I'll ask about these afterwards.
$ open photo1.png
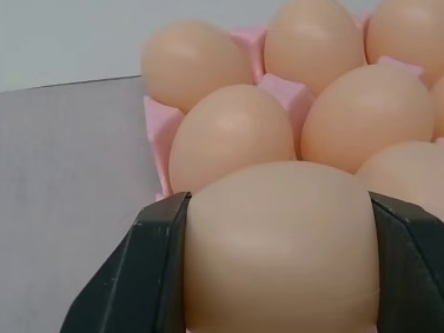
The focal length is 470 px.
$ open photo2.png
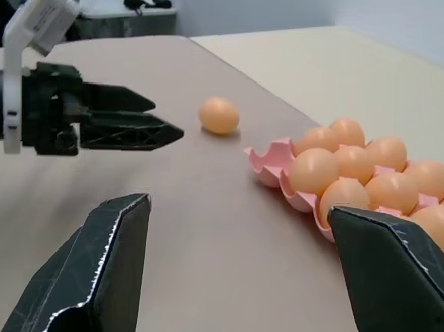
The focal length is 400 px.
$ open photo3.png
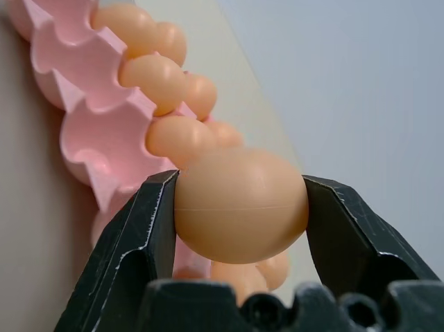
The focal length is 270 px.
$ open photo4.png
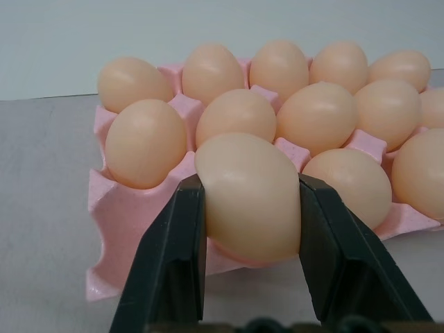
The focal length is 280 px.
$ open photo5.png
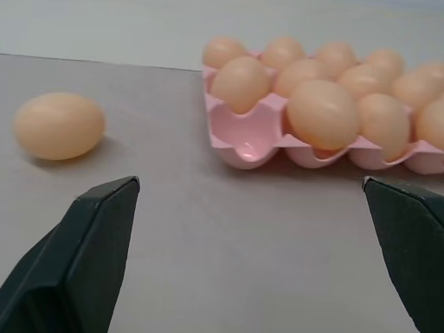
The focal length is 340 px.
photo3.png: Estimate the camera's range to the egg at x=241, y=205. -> That's 8.3 cm.
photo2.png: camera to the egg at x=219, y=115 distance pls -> Maybe 43.9 cm.
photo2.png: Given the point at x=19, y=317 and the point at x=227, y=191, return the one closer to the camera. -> The point at x=19, y=317.
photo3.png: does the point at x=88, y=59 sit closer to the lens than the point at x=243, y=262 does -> No.
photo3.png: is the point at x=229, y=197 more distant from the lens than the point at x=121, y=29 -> No.
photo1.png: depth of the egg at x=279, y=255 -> About 8.1 cm.
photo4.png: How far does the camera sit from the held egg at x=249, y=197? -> Depth: 8.3 cm.
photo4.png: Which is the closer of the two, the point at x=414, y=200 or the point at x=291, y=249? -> The point at x=291, y=249 is closest.
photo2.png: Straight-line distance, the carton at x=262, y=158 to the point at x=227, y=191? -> Best guess: 5.1 cm.
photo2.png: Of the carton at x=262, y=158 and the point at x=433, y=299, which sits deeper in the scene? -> The carton at x=262, y=158 is deeper.
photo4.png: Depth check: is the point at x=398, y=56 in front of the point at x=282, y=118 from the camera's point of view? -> No.
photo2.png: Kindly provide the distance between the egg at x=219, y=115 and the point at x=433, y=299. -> It's about 38.6 cm.
